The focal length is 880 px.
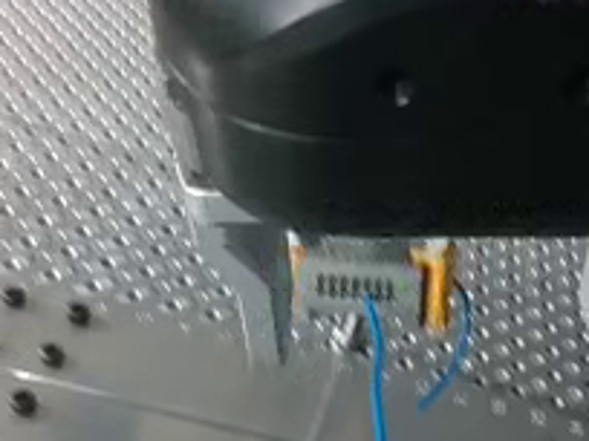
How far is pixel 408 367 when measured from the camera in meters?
0.434

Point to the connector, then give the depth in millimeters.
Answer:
[368, 281], 293 millimeters

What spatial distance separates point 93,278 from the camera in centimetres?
44.6

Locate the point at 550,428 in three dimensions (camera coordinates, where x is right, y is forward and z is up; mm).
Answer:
(125, 417, -102)

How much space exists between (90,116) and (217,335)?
8.28 inches

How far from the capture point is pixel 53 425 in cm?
36.5

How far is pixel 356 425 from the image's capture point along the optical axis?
395 mm

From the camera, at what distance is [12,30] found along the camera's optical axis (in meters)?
0.648

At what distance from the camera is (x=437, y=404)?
41.5cm

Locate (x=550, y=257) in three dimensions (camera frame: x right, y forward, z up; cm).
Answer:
(16.1, 54.3, -2.3)

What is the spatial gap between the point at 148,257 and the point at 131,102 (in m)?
0.166

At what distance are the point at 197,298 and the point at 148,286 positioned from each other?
25mm

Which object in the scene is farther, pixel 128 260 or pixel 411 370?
pixel 128 260

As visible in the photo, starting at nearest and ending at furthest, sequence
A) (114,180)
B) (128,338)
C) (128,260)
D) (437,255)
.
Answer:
1. (437,255)
2. (128,338)
3. (128,260)
4. (114,180)

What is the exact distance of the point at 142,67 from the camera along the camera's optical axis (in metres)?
0.641

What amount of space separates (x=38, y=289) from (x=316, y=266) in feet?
0.615

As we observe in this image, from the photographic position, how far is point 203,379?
0.401 meters
